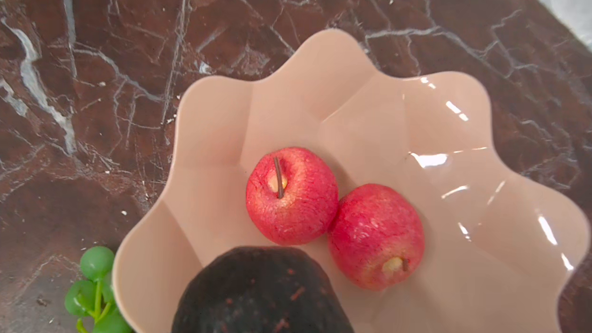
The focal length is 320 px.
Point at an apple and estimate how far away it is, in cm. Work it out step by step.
Position in the image: (291, 207)
Edges: (245, 196), (338, 196)
Size in the image = 338 - 245 = 93 px
Physical size ~ 5.4 cm
Depth = focal length * physical size / size in the image = 320 * 5.4 / 93 = 18.6 cm
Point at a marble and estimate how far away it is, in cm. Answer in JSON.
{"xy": [7, 75], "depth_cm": 24.0}
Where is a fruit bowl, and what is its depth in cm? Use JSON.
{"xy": [464, 324], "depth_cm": 19.9}
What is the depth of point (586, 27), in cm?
35.9
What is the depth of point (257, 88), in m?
0.205
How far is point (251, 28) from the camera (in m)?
0.285
